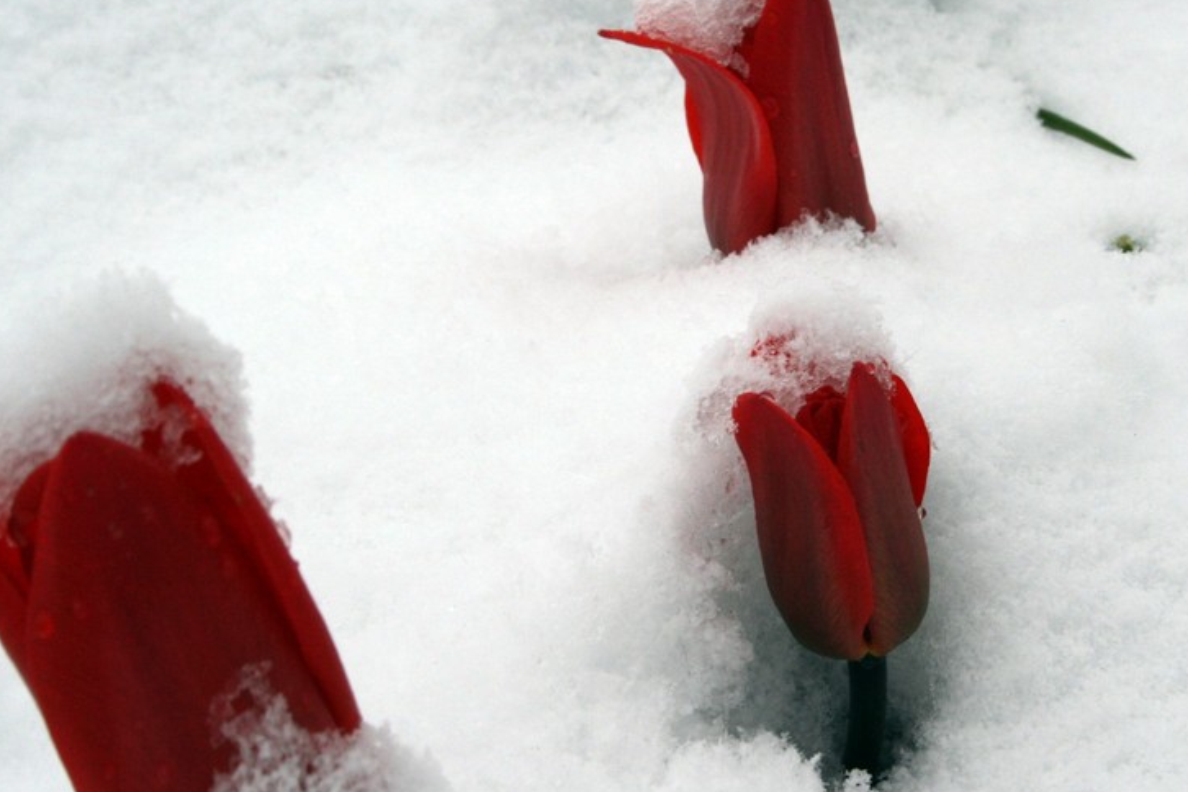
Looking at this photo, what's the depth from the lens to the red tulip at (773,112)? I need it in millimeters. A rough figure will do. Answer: 392 millimeters
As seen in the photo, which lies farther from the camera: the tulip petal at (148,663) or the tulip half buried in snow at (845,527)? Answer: The tulip half buried in snow
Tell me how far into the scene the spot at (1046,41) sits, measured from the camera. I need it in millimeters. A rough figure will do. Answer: 515 millimeters
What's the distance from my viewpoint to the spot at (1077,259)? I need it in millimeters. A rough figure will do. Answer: 421 millimeters
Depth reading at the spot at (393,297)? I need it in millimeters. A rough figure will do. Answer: 424 millimeters
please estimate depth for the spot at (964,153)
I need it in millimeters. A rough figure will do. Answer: 467 millimeters
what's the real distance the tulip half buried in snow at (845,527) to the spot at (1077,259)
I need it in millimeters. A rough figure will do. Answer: 141 millimeters
